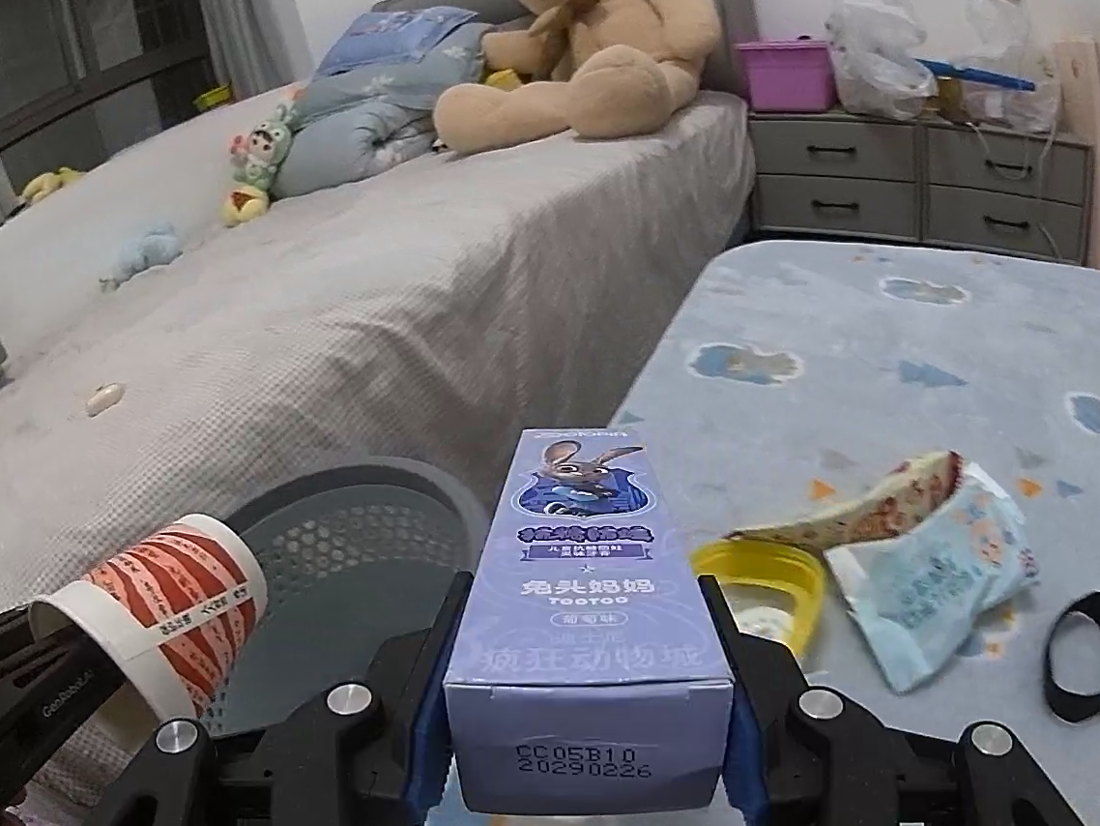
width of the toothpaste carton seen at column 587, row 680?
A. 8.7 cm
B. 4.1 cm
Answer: B
